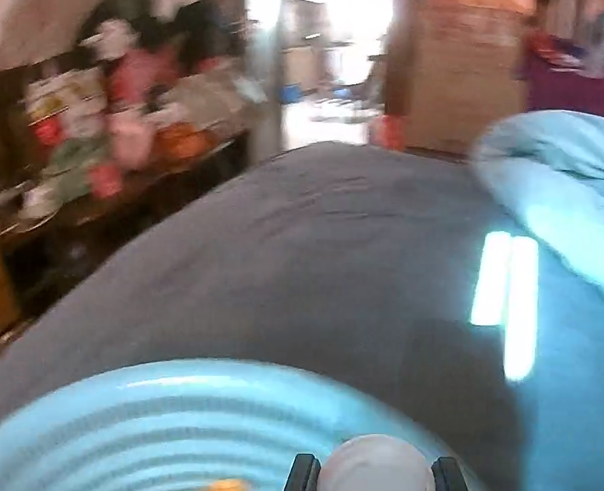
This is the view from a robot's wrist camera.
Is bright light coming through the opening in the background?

Yes, it is.

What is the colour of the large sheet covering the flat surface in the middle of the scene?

The large sheet is dark grey.

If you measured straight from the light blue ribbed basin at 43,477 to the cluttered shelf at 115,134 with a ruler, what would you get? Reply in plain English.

My estimate is 142.2 cm.

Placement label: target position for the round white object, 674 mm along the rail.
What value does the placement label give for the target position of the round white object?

The placement label gives a target position of 674 mm along the rail.

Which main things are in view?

A ribbed container, a sheet, bunched fabric, a cluttered shelf and a doorway.

